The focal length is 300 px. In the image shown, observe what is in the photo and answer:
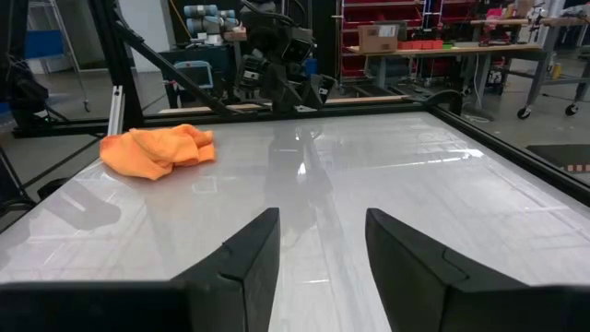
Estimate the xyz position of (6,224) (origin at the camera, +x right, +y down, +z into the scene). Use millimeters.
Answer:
(-377, 74, 385)

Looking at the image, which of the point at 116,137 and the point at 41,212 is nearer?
the point at 41,212

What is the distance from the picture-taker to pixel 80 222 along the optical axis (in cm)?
38.2

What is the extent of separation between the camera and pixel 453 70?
3689 millimetres

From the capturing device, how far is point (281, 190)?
43.6cm

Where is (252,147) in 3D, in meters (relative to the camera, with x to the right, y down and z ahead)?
(-0.088, -0.040, 0.589)

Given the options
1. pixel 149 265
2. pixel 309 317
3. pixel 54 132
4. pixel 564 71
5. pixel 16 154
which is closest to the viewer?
pixel 309 317

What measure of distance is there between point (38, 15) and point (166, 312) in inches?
194.06

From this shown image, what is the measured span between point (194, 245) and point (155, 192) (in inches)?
6.23

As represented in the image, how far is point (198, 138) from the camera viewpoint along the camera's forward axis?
532mm

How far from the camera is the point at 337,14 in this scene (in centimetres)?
357.5

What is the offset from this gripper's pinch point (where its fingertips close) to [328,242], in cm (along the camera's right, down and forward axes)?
(2.5, 6.4, 22.0)

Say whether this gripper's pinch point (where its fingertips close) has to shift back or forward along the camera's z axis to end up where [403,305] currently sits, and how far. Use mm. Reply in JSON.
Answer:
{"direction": "back", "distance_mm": 33}

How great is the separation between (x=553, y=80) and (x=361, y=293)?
13.431 ft

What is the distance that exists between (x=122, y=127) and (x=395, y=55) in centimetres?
295.6

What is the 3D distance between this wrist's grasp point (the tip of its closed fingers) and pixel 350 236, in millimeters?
239

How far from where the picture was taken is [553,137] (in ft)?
8.20

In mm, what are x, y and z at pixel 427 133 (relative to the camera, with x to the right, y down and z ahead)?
(271, -70, 617)

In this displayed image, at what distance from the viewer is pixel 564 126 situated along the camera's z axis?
107.48 inches

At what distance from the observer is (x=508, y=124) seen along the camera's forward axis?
2.89 metres

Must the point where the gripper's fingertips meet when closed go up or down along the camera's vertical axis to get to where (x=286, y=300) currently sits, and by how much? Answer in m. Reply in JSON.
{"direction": "down", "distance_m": 0.098}

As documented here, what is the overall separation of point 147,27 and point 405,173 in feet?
15.22

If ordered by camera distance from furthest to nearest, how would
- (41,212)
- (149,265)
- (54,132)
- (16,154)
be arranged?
(16,154), (54,132), (41,212), (149,265)

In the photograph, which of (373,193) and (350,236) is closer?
(350,236)

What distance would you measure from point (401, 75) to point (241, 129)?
121.65 inches

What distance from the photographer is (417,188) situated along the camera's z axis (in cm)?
42.0

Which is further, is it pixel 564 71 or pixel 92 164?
pixel 564 71
